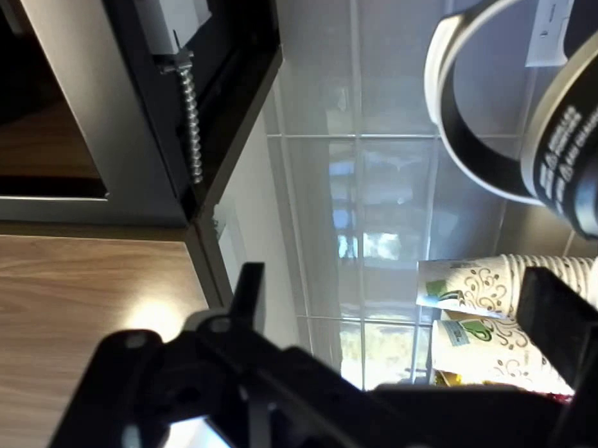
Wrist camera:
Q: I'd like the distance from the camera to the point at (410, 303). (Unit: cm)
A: 87.7
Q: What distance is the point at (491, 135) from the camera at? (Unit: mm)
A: 615
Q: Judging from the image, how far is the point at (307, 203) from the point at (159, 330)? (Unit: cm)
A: 39.2
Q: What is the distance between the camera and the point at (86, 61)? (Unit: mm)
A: 257
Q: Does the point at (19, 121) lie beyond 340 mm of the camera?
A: yes
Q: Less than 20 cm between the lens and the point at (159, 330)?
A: no
